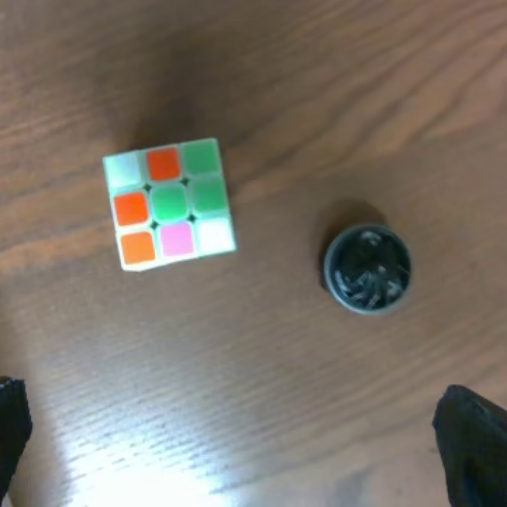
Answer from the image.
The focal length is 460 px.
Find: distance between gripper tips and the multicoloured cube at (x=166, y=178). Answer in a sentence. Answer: It measures 146 millimetres.
